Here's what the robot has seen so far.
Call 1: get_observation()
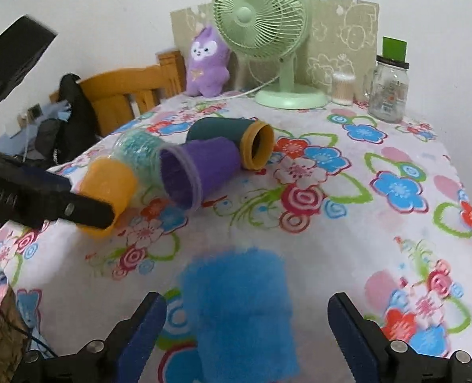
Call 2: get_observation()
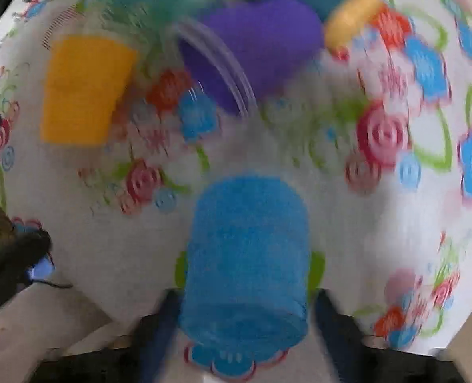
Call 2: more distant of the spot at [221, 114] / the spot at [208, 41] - The spot at [221, 114]
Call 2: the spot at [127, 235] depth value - 176 mm
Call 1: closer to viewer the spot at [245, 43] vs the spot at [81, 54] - The spot at [245, 43]
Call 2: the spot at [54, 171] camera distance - 178 mm
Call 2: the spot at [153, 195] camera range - 175 mm
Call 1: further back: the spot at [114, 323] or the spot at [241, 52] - The spot at [241, 52]
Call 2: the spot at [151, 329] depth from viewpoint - 78 mm
